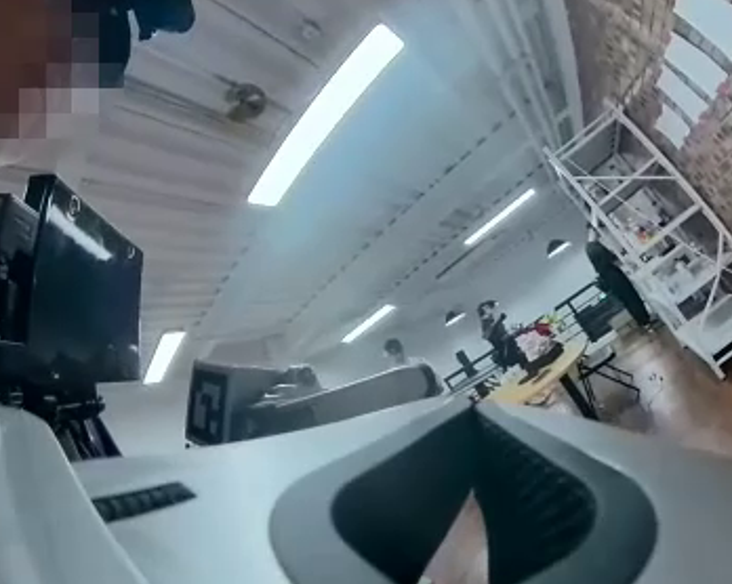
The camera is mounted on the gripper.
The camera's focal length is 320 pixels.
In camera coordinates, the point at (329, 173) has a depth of 267cm.
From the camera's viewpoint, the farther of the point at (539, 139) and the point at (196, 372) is the point at (539, 139).
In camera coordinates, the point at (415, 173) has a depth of 312cm.
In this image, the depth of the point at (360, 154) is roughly 260cm.
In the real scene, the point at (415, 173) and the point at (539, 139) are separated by 137cm, point to point.
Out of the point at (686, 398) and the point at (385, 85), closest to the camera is the point at (686, 398).
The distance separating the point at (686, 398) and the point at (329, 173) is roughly 314cm.
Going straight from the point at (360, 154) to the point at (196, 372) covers 264cm.
